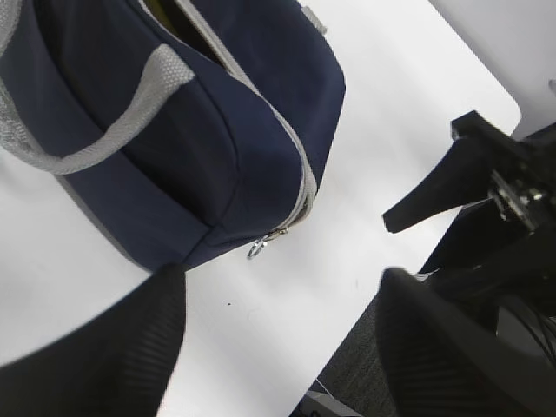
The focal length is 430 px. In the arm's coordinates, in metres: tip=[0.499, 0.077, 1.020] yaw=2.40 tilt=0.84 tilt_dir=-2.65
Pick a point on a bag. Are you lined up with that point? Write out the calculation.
Bag: at (195, 169)
Where the gripper would land if lowered vertically: (172, 352)
Offset right in the picture ≈ -0.017 m (measured parallel to the ground, though from here the point appears right of the landing spot)
Offset up in the picture ≈ 0.079 m
Picture right, in the arm's axes = (cos(yaw), sin(yaw)) = (cos(2.40), sin(2.40)) = (-0.737, 0.675)
Picture up, in the arm's axes = (-sin(yaw), cos(yaw)) = (-0.675, -0.737)
Move = offset right × picture right + offset up × picture up = -0.017 × (-0.737, 0.675) + 0.079 × (-0.675, -0.737) = (-0.041, -0.070) m
Target = tip + move = (0.499, 0.077) + (-0.041, -0.070) = (0.458, 0.007) m
Distance to move = √((-0.041)² + (-0.070)²) = 0.081 m
Lined up (within 0.02 m)? 0.081 ≥ 0.02, so no
